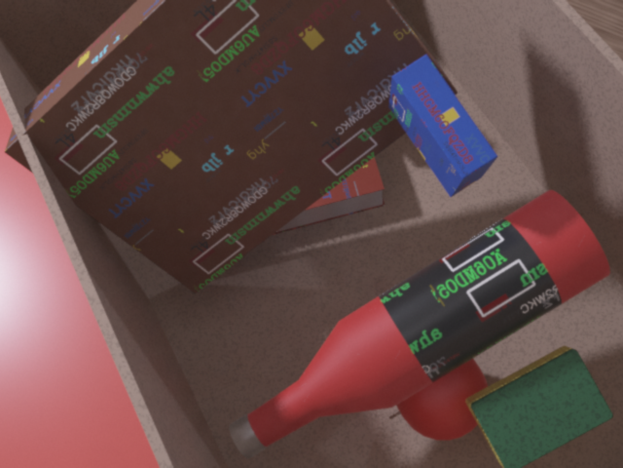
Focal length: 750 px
### How far would I have to move to get from the bottle at pixel [438, 319] to the box at pixel [439, 126] in a straight line in millimeters?
135 mm.

### Is the sponge at pixel [539, 408] less than 1000 mm away from where the picture was taken?
Yes.

### distance the sponge at pixel [539, 408] and point [238, 440]
(Unit: millimeters)
226 mm.

### Which would the camera see as farther away: point [215, 407] or the box at pixel [439, 126]?
Point [215, 407].

### Distance, point [300, 444] to point [253, 379] in millimeters?
72 mm.

### From where the camera sits, does point [238, 440] lie nearer than point [300, 444]?
Yes.

